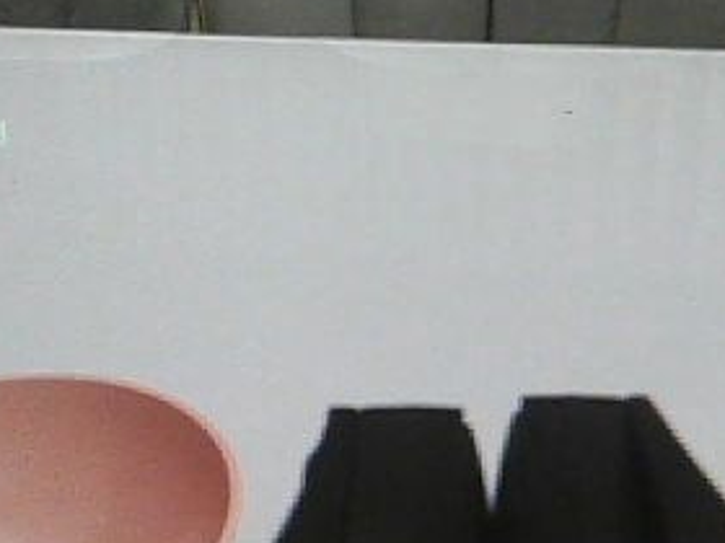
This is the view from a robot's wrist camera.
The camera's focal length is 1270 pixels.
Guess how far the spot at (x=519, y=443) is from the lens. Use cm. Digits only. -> 11.1
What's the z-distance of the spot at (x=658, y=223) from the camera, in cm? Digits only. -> 61.3
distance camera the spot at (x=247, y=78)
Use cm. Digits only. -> 80.7
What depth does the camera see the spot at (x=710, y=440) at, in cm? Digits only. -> 45.5
